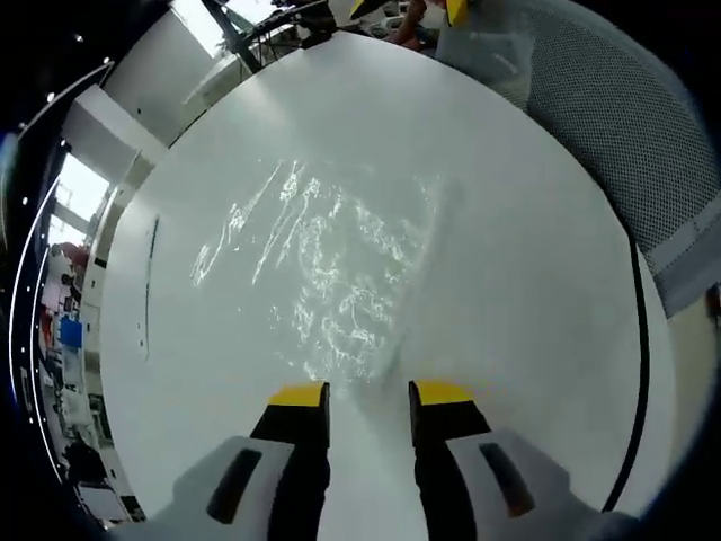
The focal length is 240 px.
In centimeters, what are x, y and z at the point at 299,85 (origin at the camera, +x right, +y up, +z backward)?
(-12.5, 34.6, -32.9)

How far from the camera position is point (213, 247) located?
0.779 ft

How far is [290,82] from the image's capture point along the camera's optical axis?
35.0 cm

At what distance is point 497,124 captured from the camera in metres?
0.176

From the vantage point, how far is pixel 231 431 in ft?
0.523

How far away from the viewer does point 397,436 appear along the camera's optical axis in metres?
0.126

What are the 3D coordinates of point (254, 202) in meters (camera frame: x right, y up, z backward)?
(-0.125, 0.077, -0.236)

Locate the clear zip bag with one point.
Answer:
(327, 282)

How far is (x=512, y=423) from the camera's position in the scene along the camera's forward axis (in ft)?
0.349

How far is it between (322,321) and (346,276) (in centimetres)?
3.7

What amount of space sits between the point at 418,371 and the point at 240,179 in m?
0.296

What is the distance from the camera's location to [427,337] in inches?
5.61

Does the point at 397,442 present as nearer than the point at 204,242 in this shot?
Yes

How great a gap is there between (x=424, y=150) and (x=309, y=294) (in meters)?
0.158

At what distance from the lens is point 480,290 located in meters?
0.141

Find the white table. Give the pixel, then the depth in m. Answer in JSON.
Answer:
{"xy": [530, 282], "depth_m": 0.131}

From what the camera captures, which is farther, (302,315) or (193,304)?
(193,304)

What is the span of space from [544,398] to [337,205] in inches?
8.48
